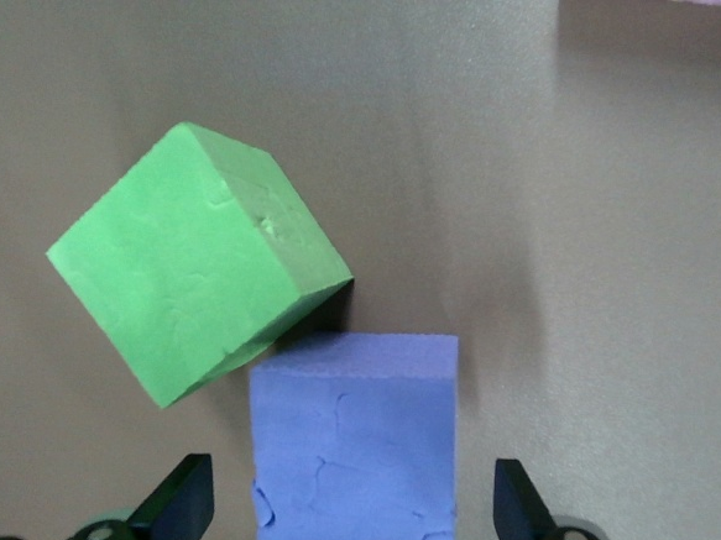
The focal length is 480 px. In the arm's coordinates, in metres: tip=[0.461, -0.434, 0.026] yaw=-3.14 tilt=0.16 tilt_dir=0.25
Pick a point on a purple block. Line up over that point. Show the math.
Purple block: pixel (354, 408)
Where the gripper would land: (354, 482)
Gap right in the image ≈ 0.006 m
Gap up in the image ≈ 0.036 m
Image right, in the arm's axes = (cos(yaw), sin(yaw)) = (cos(-3.14), sin(-3.14)) = (-1.000, -0.002)
Image up, in the arm's axes = (-sin(yaw), cos(yaw)) = (0.002, -1.000)
Move = gap right * image right + gap up * image up = 0.006 * (-1.000, -0.002) + 0.036 * (0.002, -1.000) = (-0.006, -0.036) m
Goal = tip + move = (0.461, -0.434) + (-0.006, -0.036) = (0.455, -0.470) m
Distance to move = sqrt((-0.006)^2 + (-0.036)^2) = 0.036 m
Lined up before the move (within 0.02 m)? 0.036 >= 0.02, so no
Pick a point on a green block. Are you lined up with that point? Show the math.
Green block: pixel (200, 256)
Where the gripper would land: (354, 482)
Gap right in the image ≈ -0.036 m
Gap up in the image ≈ 0.079 m
Image right, in the arm's axes = (cos(yaw), sin(yaw)) = (cos(-3.14), sin(-3.14)) = (-1.000, -0.002)
Image up, in the arm's axes = (-sin(yaw), cos(yaw)) = (0.002, -1.000)
Move = gap right * image right + gap up * image up = -0.036 * (-1.000, -0.002) + 0.079 * (0.002, -1.000) = (0.036, -0.079) m
Goal = tip + move = (0.461, -0.434) + (0.036, -0.079) = (0.497, -0.513) m
Distance to move = sqrt(0.036^2 + (-0.079)^2) = 0.087 m
Lined up (within 0.02 m)? 0.087 >= 0.02, so no
